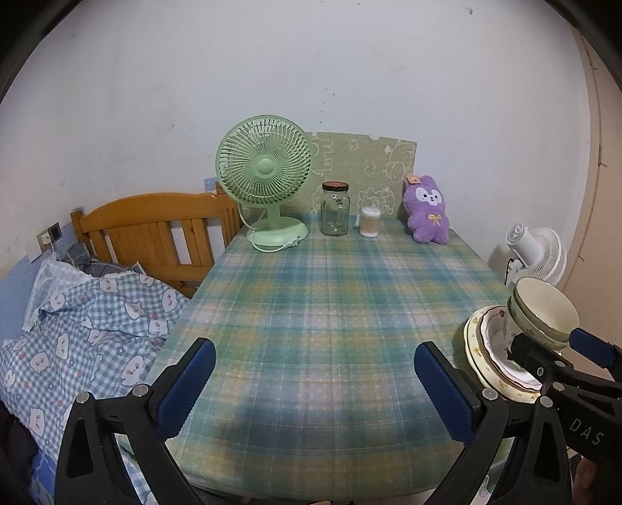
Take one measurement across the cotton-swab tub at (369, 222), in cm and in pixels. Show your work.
Actual size ≈ 8.7 cm
Edges: (367, 237), (371, 206)
Size in the image = sqrt((371 - 367)^2 + (237 - 206)^2) = 31 px
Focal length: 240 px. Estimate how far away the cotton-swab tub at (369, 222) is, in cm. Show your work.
Distance from the camera = focal length * actual size / size in the image = 240 * 8.7 / 31 = 67.4 cm
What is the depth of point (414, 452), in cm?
19.1
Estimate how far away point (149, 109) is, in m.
0.543
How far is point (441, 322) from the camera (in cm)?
36.6
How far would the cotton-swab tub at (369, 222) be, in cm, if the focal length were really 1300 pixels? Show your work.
Distance from the camera = focal length * actual size / size in the image = 1300 * 8.7 / 31 = 364.8 cm
